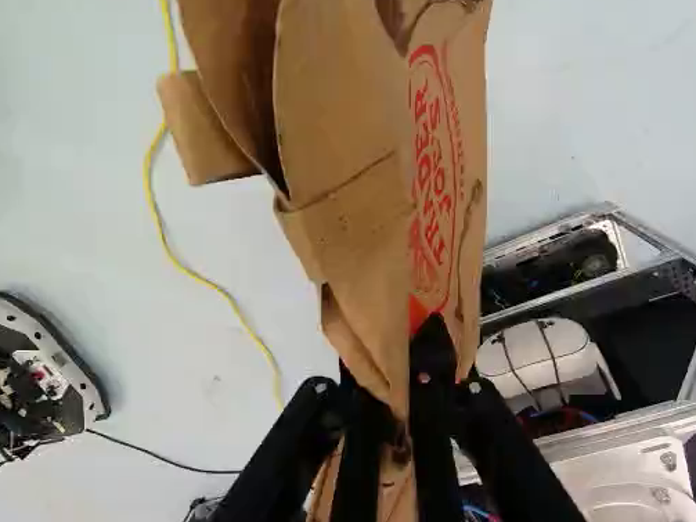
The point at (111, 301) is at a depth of 45 inches.
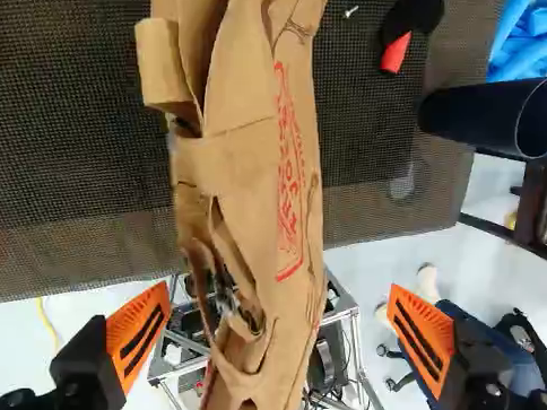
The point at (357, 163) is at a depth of 18 inches.
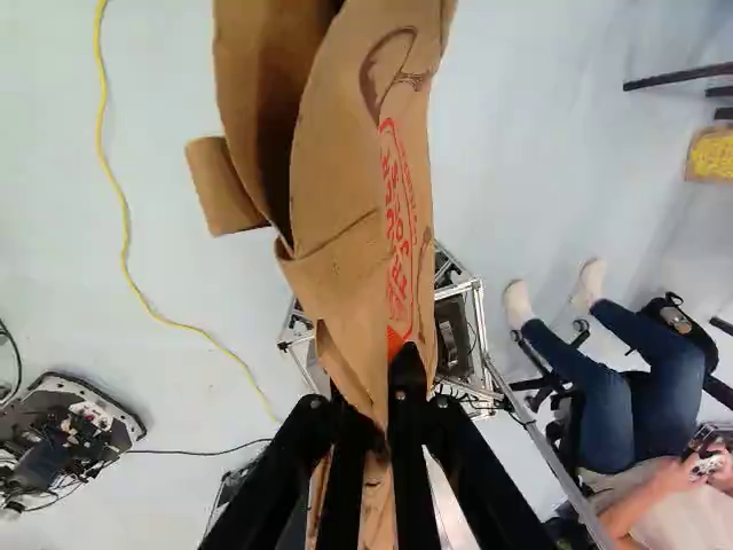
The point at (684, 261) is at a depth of 57 inches.
